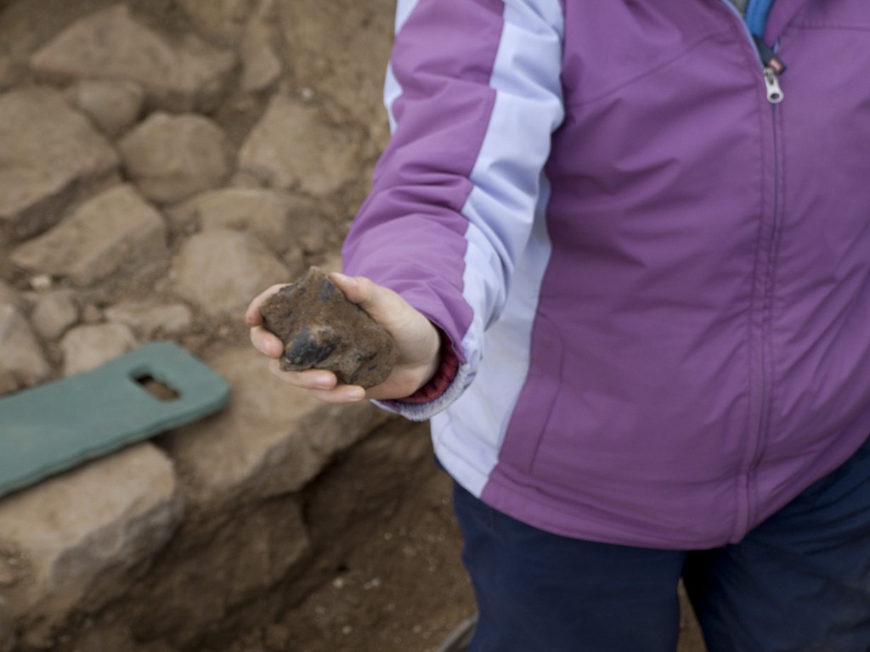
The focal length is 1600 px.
Query: depth from camera for the spot at pixel 514,426
(Unit: metres) Number only.
Result: 1.38
Query: Camera-to-zipper pull seen at 771,70 range (metres)? Number only.
Result: 1.24
Query: Tell me the distance between the spot at pixel 367,341 and the red knit cuff seen at 438,376. (Unit: metres) Number only.
Result: 0.09
Query: What distance is the red knit cuff from the camera at (metres)? Number only.
Result: 1.15
Query: camera distance: the spot at pixel 367,341 less than the spot at pixel 535,474?
Result: yes
Query: Could you tell me how far apart the rough dark rock seen at 328,331 and the zipper pull seen at 771,70 really are (metres)? Number only.
Result: 0.42
